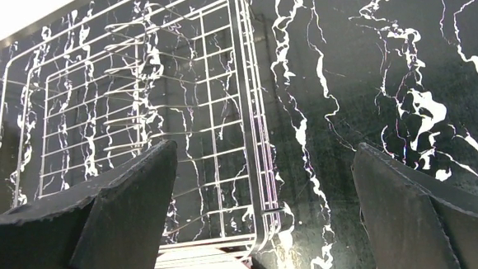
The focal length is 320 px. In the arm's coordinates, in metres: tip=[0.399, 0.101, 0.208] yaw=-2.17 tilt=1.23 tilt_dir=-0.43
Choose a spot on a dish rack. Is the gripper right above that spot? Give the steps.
Dish rack: at (149, 64)
Going straight down, the gripper lands at: (348, 184)
Offset right in the picture: about -0.267 m
Offset up in the picture: about 0.178 m
Picture right, in the arm's axes = (cos(yaw), sin(yaw)) = (cos(-2.17), sin(-2.17)) = (-0.564, -0.826)
Picture up, in the arm's axes = (-sin(yaw), cos(yaw)) = (0.826, -0.564)
Move = offset right * picture right + offset up * picture up = -0.267 * (-0.564, -0.826) + 0.178 * (0.826, -0.564) = (0.298, 0.120) m
Goal = tip + move = (0.399, 0.101) + (0.298, 0.120) = (0.697, 0.221) m
Length of the move = sqrt(0.298^2 + 0.120^2) = 0.321 m
Lined up (within 0.02 m)? 0.321 >= 0.02, so no
